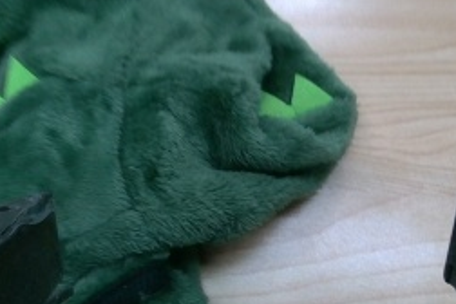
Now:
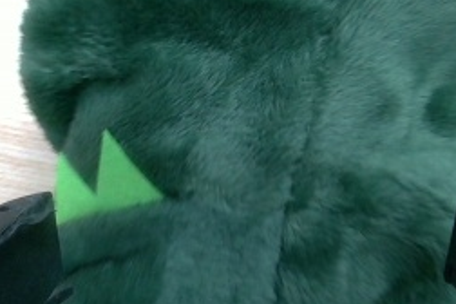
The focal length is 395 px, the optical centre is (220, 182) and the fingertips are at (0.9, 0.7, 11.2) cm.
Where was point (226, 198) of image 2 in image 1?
[80, 76]
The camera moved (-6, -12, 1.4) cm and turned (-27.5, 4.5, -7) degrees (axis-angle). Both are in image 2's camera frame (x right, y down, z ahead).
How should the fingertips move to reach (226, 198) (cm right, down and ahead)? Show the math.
Match in image 1: (80, 76)
Lens distortion: small
Corrected for the turn = (80, 76) rotated by (27.5, -4.5, 7) degrees = (23, -219)
Parallax in y = -219 - 198 = -417 px
Pixels from centre = -219 - 182 = -401 px
Depth = (focal length × move down - pixels from centre × move ahead) / parallax = (395 × (-12) - (-401) × 1.4) / (-417) = (-4740 - (-561.4)) / (-417) = -4178.6 / (-417) = 10.0 cm
Right of the camera = (x - centre x) × depth / focal length = (226 - 220) × 10.0 / 395 = 0.2 cm
Down from the camera = (y - centre y) × depth / focal length = (198 - 182) × 10.0 / 395 = 0.4 cm
From the fingertips = (right, down, depth) - fingertips = (0.2, 0.4, 10.0) - (0.9, 0.7, 11.2) = (-0.7, -0.3, -1.2) cm
Is that point where the fingertips would close? yes
